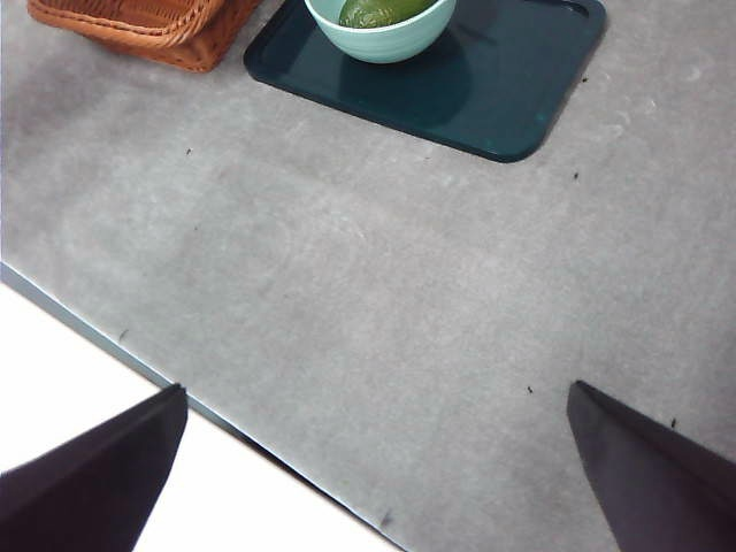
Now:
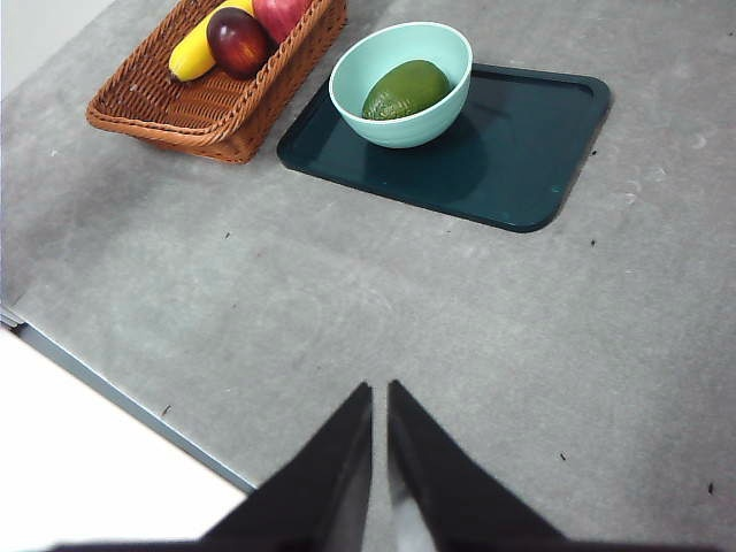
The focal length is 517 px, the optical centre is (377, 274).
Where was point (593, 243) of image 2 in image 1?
[576, 176]
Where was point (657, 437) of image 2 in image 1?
[624, 373]
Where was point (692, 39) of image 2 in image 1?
out of view
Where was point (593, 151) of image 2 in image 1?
[584, 78]
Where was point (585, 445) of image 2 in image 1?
[553, 379]
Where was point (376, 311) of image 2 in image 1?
[348, 239]
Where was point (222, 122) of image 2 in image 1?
[182, 22]
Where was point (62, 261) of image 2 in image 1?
[7, 173]
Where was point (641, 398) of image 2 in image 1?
[611, 335]
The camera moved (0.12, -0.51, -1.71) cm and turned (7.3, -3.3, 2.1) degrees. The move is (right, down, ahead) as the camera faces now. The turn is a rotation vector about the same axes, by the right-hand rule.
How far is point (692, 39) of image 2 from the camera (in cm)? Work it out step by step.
Same point in image 1: out of view, so can't triangulate
Depth by eye ≈ 44.2 cm
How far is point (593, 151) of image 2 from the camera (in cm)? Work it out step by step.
Same point in image 1: (584, 78)
Lens distortion: small
Corrected for the turn = (584, 78) rotated by (-7.3, 3.3, -2.1) degrees = (604, 139)
Shift in y = 139 - 151 = -12 px
Pixels from centre = 139 - 274 = -135 px
Depth = (focal length * move down - pixels from centre * move ahead) / shift = (517 * (-0.51) - (-135) * (-1.71)) / (-12) = (-263.67 - 230.85) / (-12) = -494.52 / (-12) = 41.2 cm
